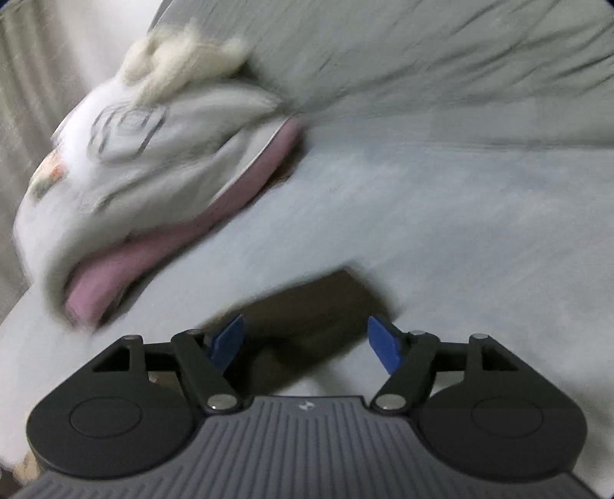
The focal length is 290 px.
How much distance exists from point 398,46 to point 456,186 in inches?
8.82

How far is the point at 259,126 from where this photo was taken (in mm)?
451

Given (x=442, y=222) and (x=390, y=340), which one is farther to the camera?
(x=442, y=222)

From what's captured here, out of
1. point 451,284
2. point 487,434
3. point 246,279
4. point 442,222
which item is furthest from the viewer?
point 246,279

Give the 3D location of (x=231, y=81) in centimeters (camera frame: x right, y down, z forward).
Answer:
(-14.5, -31.6, 45.1)

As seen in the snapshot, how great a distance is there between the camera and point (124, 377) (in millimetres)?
57

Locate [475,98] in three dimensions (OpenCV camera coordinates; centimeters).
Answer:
(21.1, -19.4, 28.1)

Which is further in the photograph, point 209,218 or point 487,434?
point 209,218

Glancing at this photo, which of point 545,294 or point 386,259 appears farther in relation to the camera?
point 386,259

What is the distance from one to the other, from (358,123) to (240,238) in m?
0.266

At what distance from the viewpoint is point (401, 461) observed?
39 mm

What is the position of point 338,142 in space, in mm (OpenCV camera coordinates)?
(50, -186, 464)

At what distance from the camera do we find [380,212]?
0.290 m

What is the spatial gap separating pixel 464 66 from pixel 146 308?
1.776 feet

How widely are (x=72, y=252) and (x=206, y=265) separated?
214mm

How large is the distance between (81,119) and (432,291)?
2.175 feet

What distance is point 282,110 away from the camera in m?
0.473

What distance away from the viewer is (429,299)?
0.190m

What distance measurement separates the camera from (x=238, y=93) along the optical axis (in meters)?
0.428

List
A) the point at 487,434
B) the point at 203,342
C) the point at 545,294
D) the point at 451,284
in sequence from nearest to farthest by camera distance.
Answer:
the point at 487,434 < the point at 203,342 < the point at 545,294 < the point at 451,284

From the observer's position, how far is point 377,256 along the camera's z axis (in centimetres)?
24.5

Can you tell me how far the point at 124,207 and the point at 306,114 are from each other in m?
0.352

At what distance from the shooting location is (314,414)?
0.175 ft
